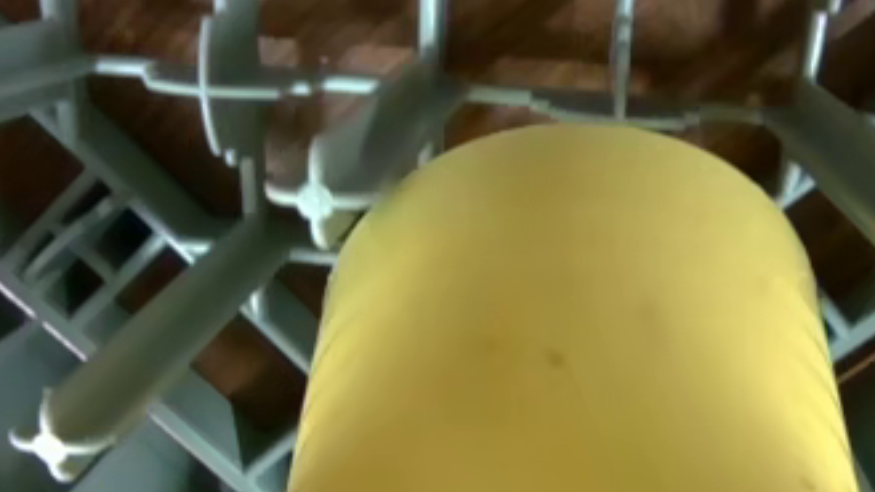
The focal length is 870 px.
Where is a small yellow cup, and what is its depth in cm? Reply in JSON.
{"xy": [573, 394], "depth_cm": 8.2}
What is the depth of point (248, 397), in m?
0.22
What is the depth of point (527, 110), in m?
0.18
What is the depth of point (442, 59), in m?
0.17
